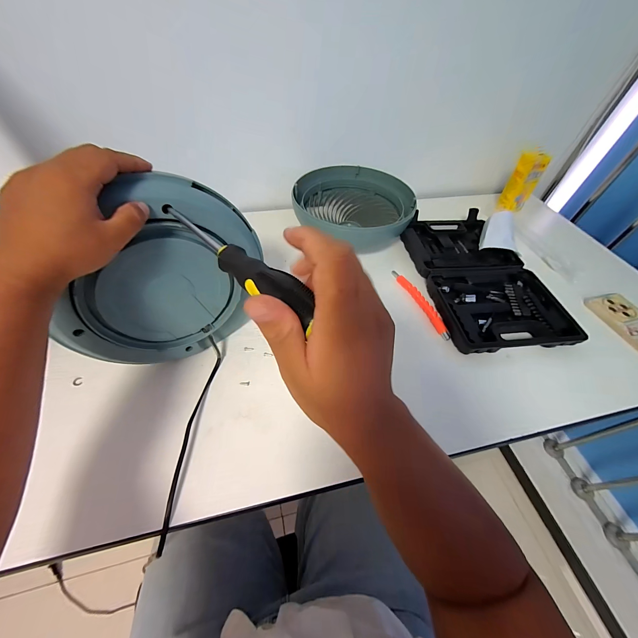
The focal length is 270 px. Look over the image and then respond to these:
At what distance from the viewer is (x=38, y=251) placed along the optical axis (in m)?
0.192

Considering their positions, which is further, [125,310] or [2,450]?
[125,310]

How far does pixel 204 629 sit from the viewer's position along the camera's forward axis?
0.352m

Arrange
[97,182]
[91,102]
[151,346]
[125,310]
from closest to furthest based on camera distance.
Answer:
1. [97,182]
2. [125,310]
3. [151,346]
4. [91,102]

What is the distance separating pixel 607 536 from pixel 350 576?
0.993 meters

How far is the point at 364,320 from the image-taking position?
14.2 centimetres

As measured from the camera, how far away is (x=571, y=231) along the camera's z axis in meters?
0.788

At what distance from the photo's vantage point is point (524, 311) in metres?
0.466

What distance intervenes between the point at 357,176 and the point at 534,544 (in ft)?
4.336

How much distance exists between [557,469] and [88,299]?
1.375 metres

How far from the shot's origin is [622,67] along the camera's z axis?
0.637 metres

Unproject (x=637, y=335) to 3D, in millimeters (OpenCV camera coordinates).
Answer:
(544, 28, 466)

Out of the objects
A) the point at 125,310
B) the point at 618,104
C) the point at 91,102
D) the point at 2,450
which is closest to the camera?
the point at 2,450

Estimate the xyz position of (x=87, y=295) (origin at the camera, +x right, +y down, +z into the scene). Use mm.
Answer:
(-231, -24, 272)

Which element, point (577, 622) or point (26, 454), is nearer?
point (26, 454)

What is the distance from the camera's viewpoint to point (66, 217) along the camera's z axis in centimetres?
19.6

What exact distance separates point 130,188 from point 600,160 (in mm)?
1187

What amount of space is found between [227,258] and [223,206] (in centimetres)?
14.3

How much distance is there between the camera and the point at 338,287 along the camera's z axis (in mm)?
130

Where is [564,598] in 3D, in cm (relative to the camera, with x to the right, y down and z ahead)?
(79.5, 90.7, 88.5)

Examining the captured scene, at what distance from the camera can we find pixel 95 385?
38.6 cm

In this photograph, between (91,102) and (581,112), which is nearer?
(91,102)

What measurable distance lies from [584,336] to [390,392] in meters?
0.446
